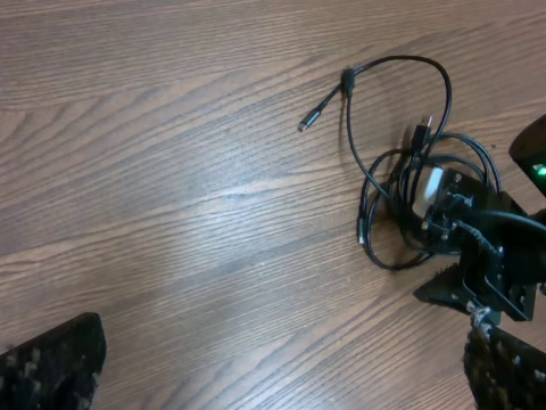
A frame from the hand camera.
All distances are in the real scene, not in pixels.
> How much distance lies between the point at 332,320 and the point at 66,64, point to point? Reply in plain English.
Around 15 inches, point to point.
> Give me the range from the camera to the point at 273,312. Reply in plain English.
15 inches from the camera.
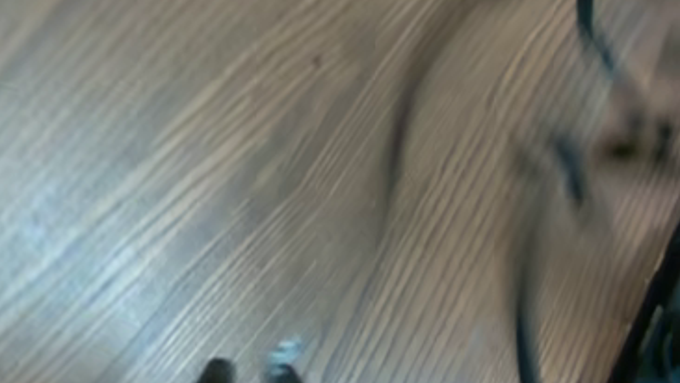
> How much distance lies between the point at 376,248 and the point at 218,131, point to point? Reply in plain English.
Around 5 inches, point to point.
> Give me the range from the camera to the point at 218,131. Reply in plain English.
16 inches from the camera.
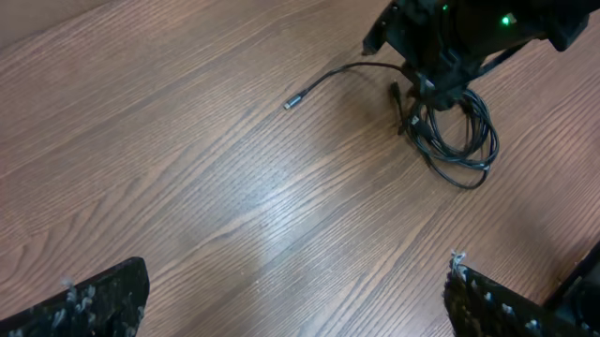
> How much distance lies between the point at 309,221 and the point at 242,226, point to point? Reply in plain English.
Around 4 inches, point to point.
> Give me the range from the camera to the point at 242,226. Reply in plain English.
16 inches from the camera.
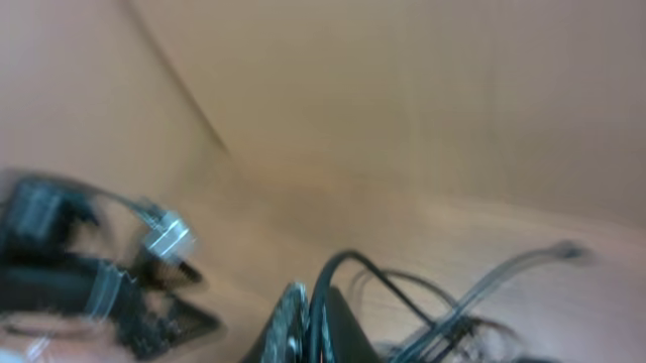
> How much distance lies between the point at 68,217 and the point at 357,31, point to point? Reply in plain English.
Around 19 inches, point to point.
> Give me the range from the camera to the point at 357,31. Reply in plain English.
22 inches from the camera.
